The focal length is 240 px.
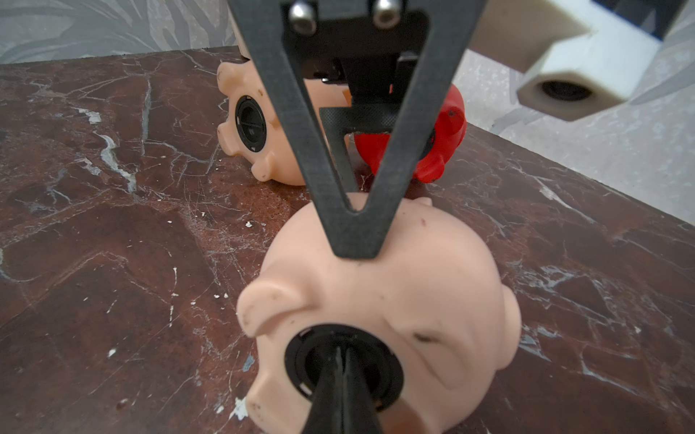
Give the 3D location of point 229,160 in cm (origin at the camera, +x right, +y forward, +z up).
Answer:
(-12.5, 27.7, 6.1)

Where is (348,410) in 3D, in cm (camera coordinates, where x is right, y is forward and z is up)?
(0.3, 6.5, -4.8)

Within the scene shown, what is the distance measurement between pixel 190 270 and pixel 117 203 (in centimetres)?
10.4

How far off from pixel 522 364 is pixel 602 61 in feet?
0.555

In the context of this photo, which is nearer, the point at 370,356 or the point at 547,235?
the point at 370,356

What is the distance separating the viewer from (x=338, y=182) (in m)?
0.079

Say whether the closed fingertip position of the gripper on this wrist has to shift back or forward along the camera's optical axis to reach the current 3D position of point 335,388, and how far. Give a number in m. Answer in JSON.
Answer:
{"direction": "back", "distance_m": 0.023}

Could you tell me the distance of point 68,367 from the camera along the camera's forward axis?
0.134m

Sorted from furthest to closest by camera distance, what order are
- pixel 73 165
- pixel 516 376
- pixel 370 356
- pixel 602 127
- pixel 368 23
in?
pixel 602 127 > pixel 73 165 > pixel 516 376 > pixel 370 356 > pixel 368 23

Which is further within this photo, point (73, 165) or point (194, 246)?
point (73, 165)

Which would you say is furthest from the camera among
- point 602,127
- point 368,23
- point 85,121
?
point 602,127

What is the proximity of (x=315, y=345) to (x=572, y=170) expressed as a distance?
46.6 cm

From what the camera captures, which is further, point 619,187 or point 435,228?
point 619,187

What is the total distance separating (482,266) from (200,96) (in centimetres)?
43.2

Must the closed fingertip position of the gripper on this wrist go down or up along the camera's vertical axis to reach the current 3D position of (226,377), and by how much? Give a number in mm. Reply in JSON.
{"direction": "down", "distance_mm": 35}

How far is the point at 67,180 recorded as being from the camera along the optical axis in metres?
0.225

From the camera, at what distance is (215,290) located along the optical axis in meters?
0.174

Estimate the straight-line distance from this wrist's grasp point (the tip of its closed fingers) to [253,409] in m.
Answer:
0.042

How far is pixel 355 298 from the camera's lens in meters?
0.079

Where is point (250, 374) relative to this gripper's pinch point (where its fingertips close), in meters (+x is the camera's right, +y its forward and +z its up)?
(-0.053, 0.047, -0.034)

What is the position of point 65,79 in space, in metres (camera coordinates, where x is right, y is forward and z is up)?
(-0.400, 0.356, 0.190)

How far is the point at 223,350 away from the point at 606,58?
21.9cm

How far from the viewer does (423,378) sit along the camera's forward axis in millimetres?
85

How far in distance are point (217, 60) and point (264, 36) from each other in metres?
0.535

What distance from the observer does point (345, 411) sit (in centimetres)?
6.5

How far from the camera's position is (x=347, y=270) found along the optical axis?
8.1 cm

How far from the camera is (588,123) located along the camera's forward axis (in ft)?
1.186
